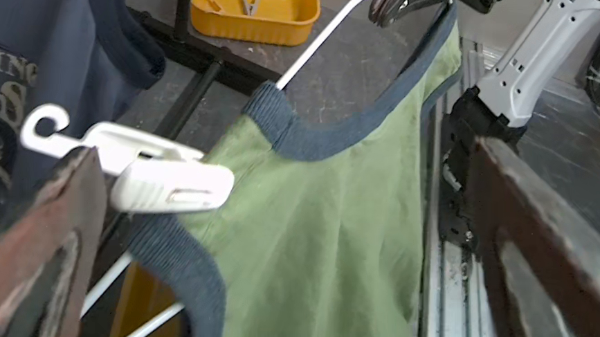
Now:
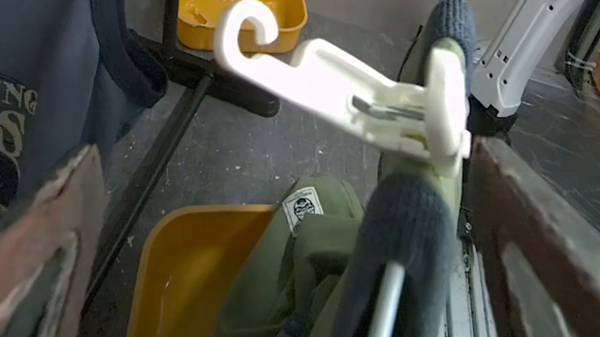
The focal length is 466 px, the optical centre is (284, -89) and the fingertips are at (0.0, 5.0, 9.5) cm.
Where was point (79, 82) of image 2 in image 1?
[76, 60]
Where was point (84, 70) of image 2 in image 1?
[80, 48]
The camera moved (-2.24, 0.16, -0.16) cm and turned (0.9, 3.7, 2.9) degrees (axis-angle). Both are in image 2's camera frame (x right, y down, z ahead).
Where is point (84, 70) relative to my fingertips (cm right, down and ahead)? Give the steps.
Match in image 1: (80, 48)
Lens distortion: small
Corrected for the turn = (80, 48) rotated by (-0.9, -3.7, -2.9) degrees = (50, 72)
Shift in x = 50 − 84 = -34 px
Pixels from centre = 50 − 284 = -234 px
Depth = (focal length × move right − pixels from centre × move ahead) ÷ shift = (466 × (-2.24) − (-234) × (-0.16)) ÷ (-34) = (-1043.84 − 37.44) ÷ (-34) = -1081.28 ÷ (-34) = 31.8 cm
Right of the camera ≈ -13.7 cm
Down from the camera ≈ 10.2 cm
From the fingertips = (right, down, depth) − fingertips = (-13.7, 10.2, 31.8) − (0.0, 5.0, 9.5) = (-13.7, 5.2, 22.3) cm
Between the fingers? no
